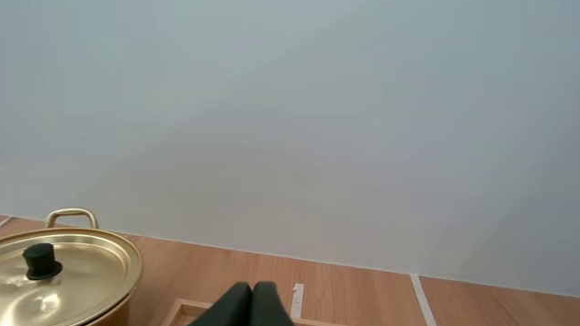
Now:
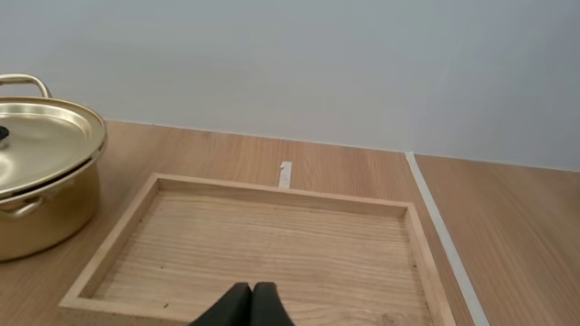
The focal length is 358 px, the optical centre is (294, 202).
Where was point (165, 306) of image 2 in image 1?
out of view
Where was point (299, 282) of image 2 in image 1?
out of view
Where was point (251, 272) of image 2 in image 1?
out of view
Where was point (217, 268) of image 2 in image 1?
out of view
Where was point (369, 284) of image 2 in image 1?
out of view
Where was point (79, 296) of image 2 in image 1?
out of view
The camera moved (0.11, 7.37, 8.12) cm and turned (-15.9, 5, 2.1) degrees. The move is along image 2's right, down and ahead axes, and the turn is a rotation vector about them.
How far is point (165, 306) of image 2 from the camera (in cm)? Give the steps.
In image 1: out of view, so can't triangulate
Depth by eye: about 24.9 cm
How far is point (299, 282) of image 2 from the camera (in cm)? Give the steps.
In image 1: out of view, so can't triangulate
Depth by eye: about 27.9 cm
